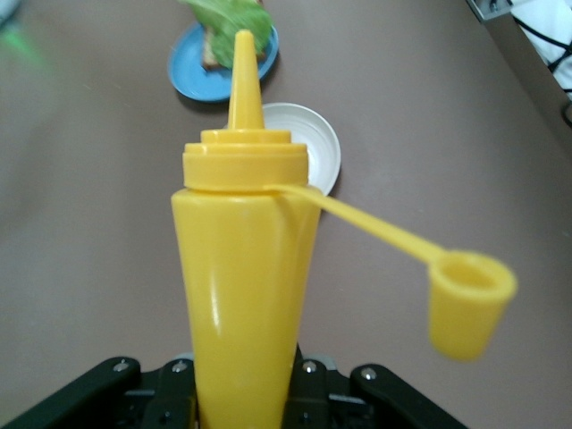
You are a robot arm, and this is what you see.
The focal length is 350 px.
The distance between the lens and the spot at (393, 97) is 20.0 inches.
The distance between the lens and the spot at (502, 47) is 19.4 inches.
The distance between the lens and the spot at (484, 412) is 13.8 inches.
